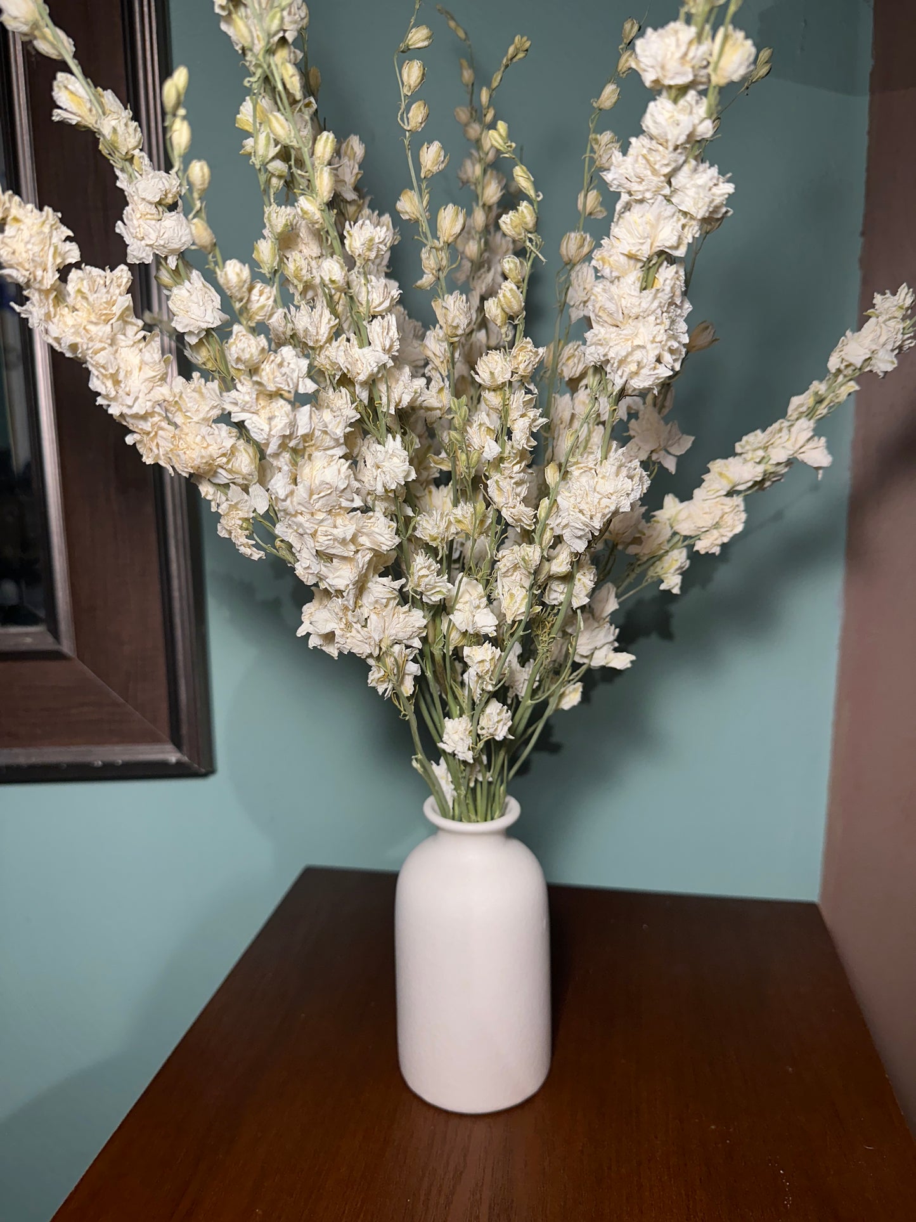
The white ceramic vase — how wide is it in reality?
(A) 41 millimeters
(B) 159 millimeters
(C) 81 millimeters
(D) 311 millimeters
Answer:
C
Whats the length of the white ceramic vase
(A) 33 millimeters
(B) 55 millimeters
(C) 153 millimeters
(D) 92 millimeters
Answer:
C
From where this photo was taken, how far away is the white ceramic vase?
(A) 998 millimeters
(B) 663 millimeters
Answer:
B
